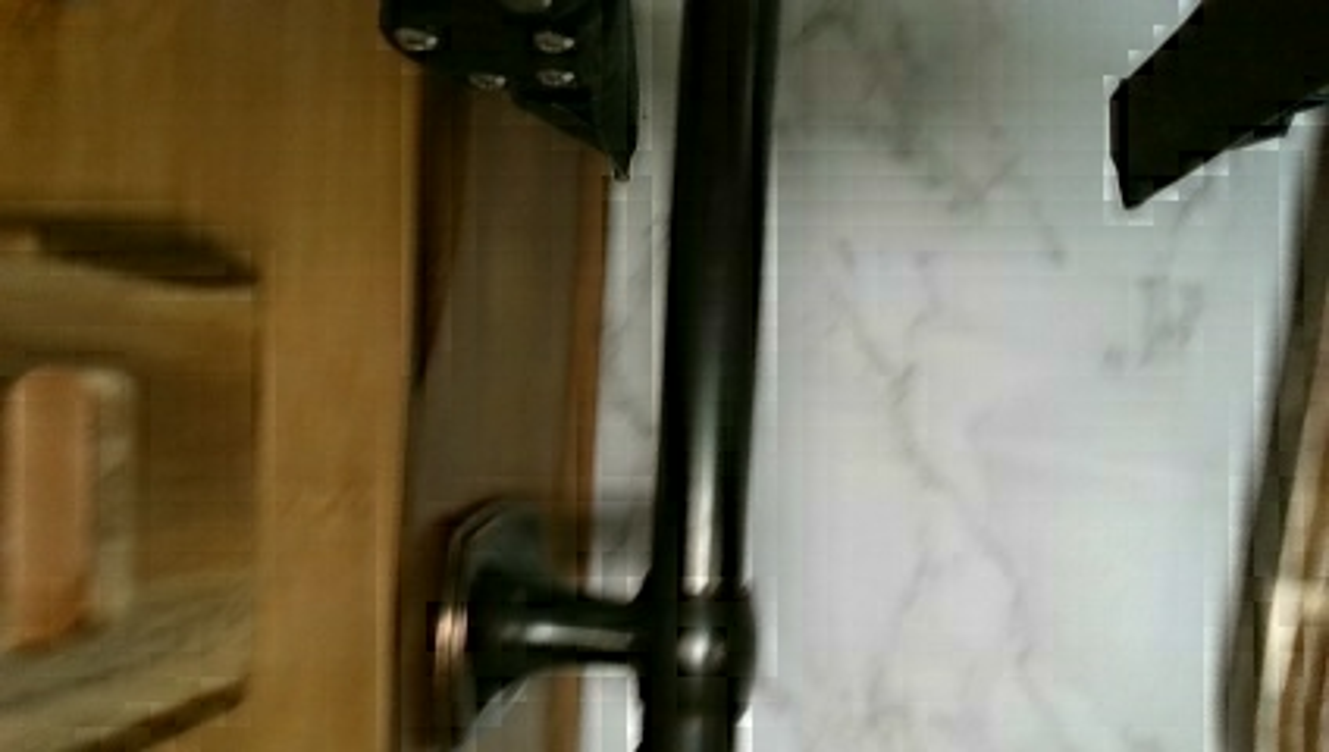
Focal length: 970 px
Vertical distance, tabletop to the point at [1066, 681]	0.0 cm
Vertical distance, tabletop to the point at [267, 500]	13.3 cm
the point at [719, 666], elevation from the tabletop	8.6 cm
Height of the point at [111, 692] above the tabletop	16.4 cm
